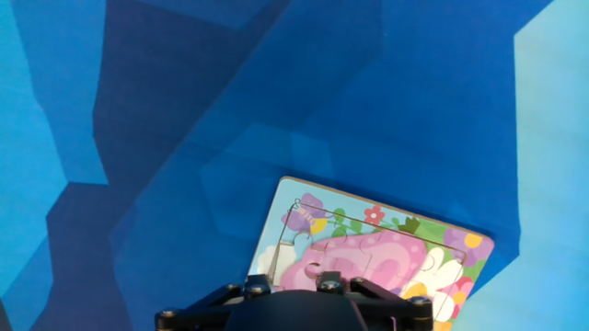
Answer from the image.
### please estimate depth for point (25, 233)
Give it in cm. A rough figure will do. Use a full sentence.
Seen from the camera, point (25, 233) lies at a depth of 27 centimeters.

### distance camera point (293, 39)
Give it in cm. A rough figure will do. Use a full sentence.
Point (293, 39) appears at a camera distance of 23 centimeters.

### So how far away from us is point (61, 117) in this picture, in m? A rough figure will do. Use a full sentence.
Point (61, 117) lies at roughly 0.24 meters from the camera.

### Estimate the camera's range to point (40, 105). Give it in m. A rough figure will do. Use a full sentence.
Point (40, 105) has a depth from the camera of 0.24 meters.

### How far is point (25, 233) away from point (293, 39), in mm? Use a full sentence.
Going straight from point (25, 233) to point (293, 39) covers 211 millimeters.

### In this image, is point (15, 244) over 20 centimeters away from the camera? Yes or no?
yes

